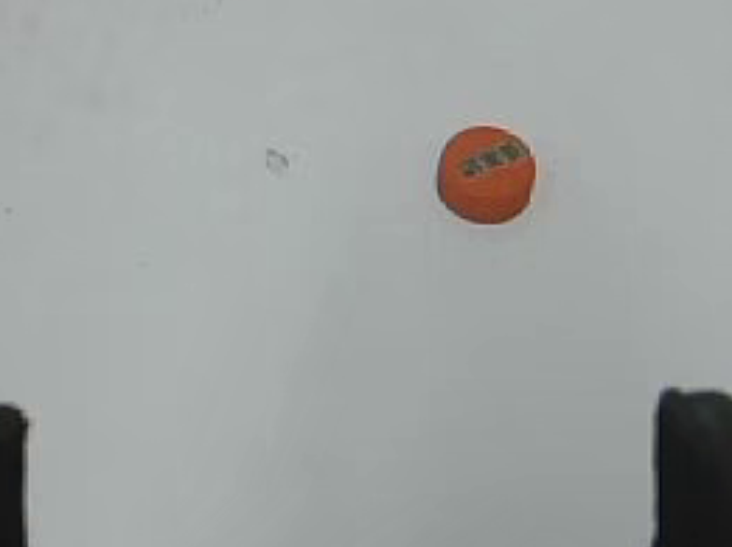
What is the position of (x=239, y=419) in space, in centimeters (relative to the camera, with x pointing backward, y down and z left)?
(-36.8, 3.9, 3.4)

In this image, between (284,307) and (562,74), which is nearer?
(284,307)

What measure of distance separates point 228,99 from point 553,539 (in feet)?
0.56

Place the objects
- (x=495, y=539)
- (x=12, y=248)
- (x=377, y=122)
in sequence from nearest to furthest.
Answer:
(x=495, y=539) → (x=12, y=248) → (x=377, y=122)

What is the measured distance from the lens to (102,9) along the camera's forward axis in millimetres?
446

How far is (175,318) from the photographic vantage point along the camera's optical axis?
384mm

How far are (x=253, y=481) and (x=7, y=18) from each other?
180 mm

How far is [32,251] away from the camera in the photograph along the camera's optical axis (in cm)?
39.2

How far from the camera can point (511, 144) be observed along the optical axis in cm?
41.5

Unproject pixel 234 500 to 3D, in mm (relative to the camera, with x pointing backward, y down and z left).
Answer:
(-356, 58, 34)

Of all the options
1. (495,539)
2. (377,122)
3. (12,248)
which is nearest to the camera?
(495,539)

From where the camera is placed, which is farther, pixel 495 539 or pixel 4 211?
pixel 4 211

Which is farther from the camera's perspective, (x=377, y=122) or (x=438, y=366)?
(x=377, y=122)

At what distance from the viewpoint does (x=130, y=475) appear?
0.36m

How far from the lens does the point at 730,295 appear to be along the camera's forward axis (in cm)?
40.5

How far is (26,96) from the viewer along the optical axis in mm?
422

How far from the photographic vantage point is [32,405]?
365 mm

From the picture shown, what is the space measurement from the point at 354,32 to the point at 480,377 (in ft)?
0.43

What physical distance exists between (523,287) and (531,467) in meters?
0.06

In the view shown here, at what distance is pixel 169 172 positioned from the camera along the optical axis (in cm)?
41.2

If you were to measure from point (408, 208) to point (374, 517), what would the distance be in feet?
0.33

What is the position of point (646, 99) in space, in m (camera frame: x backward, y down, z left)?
(-0.445, -0.057, -0.091)

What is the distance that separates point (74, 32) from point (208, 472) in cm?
16.1
